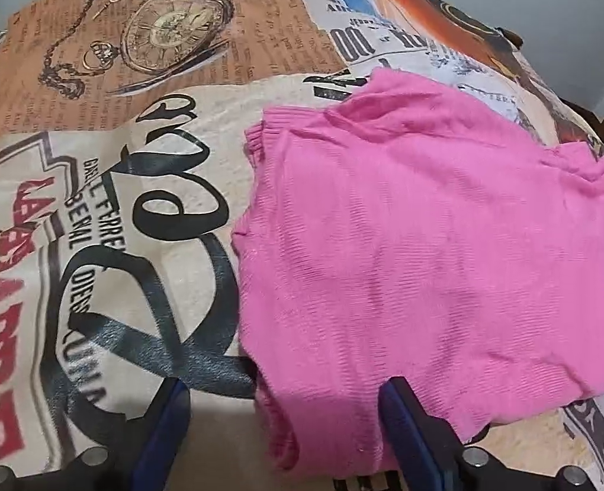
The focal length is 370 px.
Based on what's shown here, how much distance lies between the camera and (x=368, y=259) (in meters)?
0.128

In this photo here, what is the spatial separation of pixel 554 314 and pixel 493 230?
0.143 feet

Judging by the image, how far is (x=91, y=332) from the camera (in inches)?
4.71

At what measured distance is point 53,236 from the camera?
0.573 feet

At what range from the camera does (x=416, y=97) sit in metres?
0.162

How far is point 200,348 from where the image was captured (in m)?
0.123

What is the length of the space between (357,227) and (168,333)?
0.261 feet

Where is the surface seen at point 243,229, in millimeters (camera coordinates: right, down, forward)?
(-23, -6, 142)

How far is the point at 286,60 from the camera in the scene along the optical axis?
29.6 centimetres

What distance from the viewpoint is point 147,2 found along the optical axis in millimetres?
335

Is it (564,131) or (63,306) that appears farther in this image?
(564,131)

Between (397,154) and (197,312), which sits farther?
(397,154)

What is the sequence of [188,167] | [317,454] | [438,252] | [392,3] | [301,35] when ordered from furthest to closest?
[392,3] → [301,35] → [188,167] → [438,252] → [317,454]

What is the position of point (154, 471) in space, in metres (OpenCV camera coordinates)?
(-0.036, 0.054, 0.071)

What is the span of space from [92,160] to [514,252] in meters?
0.298

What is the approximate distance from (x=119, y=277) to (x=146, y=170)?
8.2 centimetres

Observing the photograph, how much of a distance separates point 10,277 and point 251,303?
5.15 inches

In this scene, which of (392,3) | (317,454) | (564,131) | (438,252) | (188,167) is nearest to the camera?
(317,454)

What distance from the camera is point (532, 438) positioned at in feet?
0.357

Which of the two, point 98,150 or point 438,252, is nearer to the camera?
point 438,252

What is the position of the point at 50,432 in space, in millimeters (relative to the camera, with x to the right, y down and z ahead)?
(-90, 64, 94)

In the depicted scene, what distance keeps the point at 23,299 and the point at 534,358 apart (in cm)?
22.3

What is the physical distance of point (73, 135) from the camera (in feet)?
0.878
